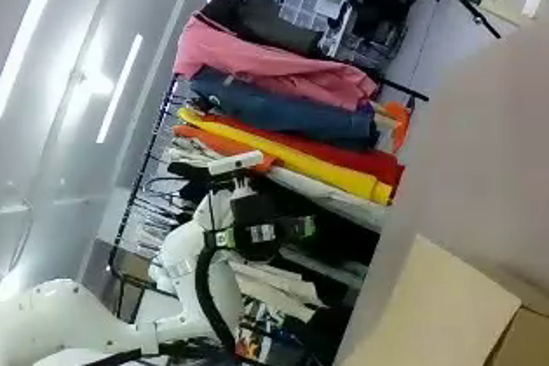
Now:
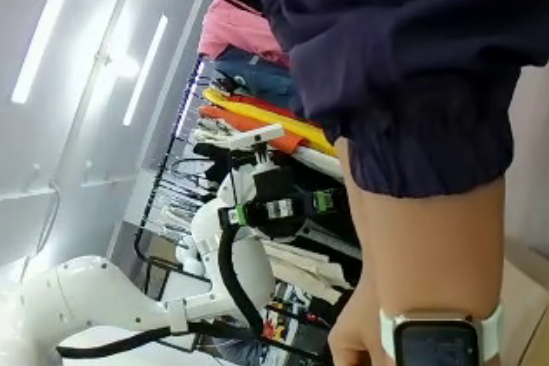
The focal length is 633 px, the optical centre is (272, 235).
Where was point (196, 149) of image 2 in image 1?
[170, 167]
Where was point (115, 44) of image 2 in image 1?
[90, 62]
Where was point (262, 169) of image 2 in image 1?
[240, 195]
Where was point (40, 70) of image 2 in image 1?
[16, 88]
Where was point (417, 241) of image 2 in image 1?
moved
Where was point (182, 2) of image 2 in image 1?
[156, 21]
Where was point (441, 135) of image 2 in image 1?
moved
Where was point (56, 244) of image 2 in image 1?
[29, 262]
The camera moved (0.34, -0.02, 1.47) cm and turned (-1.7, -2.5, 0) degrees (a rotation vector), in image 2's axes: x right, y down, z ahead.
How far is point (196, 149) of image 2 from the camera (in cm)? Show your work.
In image 1: (170, 167)
Lens distortion: small
With the camera's turn undone = (170, 167) rotated by (1.7, 2.5, 0) degrees = (198, 148)
Parallax in x = 198 - 196 = 2 px, too small to triangulate
Depth by eye ≈ 211.4 cm
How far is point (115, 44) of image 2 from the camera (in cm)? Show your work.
In image 1: (90, 62)
Lens distortion: too large to triangulate
Depth by eye ≈ 436.9 cm
